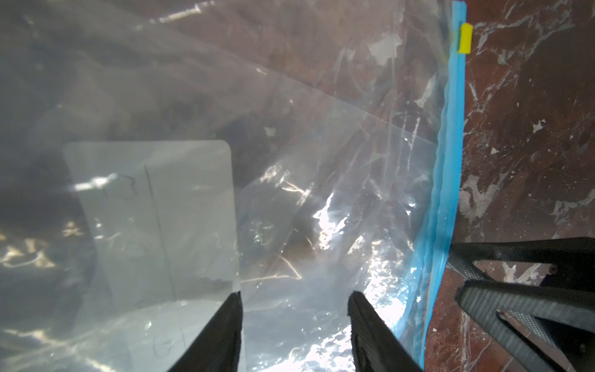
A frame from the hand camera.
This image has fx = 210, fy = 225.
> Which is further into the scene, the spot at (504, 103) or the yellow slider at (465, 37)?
the spot at (504, 103)
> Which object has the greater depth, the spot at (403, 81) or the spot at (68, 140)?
the spot at (403, 81)
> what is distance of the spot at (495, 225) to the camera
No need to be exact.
0.18 m
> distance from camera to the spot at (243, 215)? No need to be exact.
0.11 m
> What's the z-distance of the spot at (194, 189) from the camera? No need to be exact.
0.10 m
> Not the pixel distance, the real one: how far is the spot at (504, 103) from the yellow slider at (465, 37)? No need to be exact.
0.07 m
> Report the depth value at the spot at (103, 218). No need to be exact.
0.09 m
